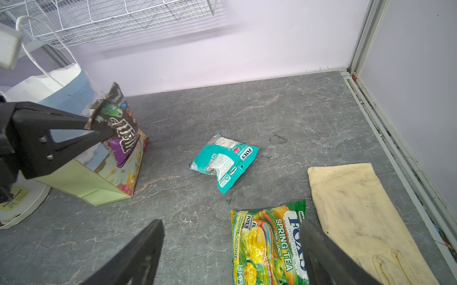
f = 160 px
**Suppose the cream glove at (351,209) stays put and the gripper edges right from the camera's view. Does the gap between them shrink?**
yes

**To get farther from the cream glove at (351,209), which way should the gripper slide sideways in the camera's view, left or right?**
left

